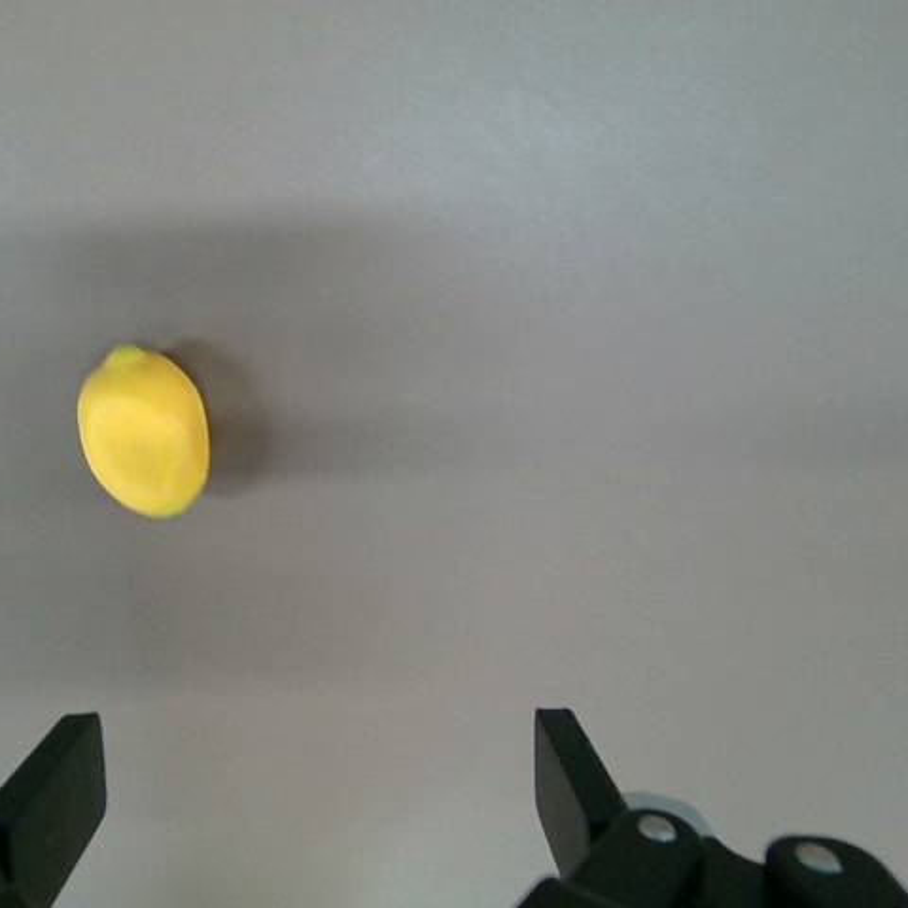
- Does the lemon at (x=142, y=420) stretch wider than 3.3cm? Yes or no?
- Yes.
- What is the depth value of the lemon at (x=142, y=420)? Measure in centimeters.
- The lemon at (x=142, y=420) sits about 36.0cm away.
